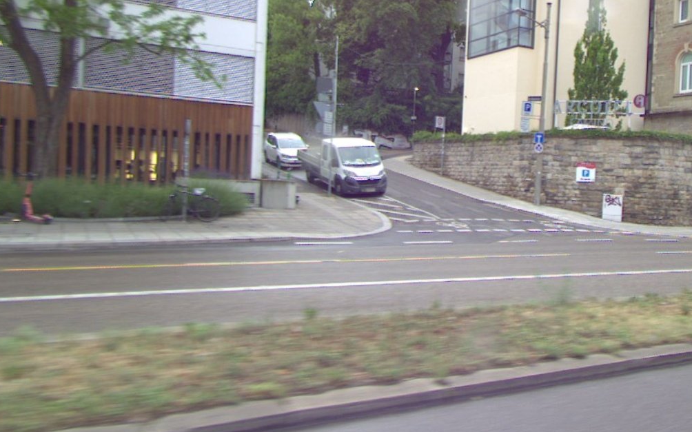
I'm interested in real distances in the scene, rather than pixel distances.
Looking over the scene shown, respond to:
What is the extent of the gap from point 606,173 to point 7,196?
2215 cm

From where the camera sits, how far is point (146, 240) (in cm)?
1605

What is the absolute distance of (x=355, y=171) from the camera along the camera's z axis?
27.9 metres

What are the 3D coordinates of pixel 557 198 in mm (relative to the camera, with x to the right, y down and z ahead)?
(9323, -734, 29099)

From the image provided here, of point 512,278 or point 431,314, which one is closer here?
point 431,314

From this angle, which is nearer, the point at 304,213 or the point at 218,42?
the point at 304,213

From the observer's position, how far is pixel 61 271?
10.8 meters

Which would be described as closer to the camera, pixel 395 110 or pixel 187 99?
pixel 187 99

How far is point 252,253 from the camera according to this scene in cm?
1431

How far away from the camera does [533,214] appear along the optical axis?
2564 centimetres

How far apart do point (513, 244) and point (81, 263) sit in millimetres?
10287

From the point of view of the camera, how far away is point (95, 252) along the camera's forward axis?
539 inches

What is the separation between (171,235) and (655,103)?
33.0 metres

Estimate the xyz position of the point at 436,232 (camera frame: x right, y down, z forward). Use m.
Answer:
(2.61, 0.46, 19.34)

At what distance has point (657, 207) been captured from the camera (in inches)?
1094

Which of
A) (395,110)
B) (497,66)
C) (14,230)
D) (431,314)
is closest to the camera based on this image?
(431,314)

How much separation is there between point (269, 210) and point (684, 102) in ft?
89.4

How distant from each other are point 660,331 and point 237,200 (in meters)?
17.1

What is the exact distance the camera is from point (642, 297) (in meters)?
7.80

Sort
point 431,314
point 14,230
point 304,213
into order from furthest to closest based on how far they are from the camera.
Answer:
1. point 304,213
2. point 14,230
3. point 431,314

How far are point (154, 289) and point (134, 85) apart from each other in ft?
64.2

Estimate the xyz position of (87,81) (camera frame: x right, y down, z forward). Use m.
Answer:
(-9.50, -4.83, 26.48)

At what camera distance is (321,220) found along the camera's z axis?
822 inches
